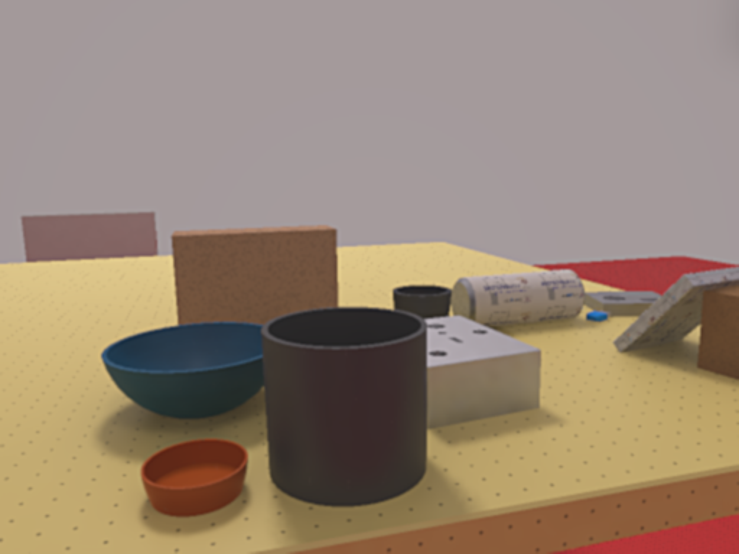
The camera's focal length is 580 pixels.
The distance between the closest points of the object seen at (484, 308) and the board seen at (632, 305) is 34 mm.
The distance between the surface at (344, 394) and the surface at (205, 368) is 119 mm.
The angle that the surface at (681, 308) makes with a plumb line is 42°.
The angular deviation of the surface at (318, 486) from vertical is 0°.
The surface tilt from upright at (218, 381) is 19°.
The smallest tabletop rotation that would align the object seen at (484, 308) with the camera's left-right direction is 17°.
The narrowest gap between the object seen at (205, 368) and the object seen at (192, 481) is 41 mm.
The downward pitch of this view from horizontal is 10°.
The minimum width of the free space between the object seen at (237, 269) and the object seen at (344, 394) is 225 mm.
